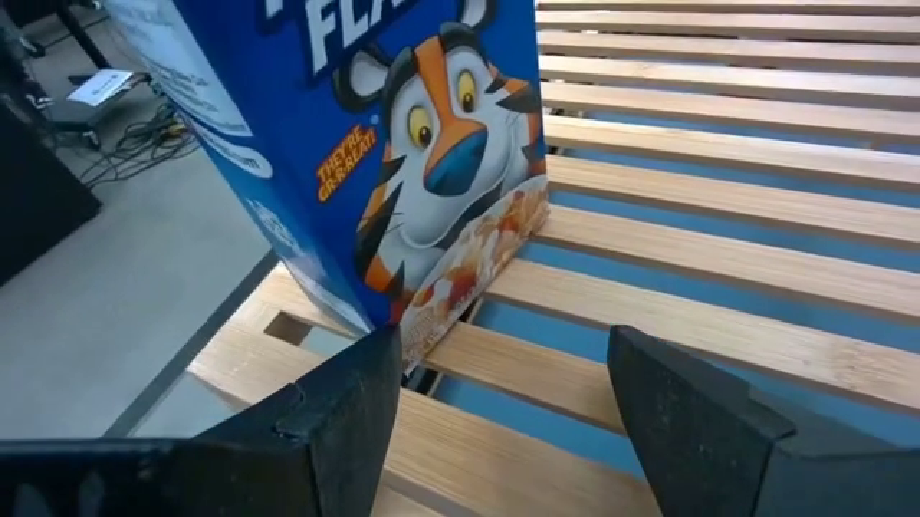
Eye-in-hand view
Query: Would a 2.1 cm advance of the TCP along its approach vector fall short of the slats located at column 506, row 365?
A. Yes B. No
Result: B
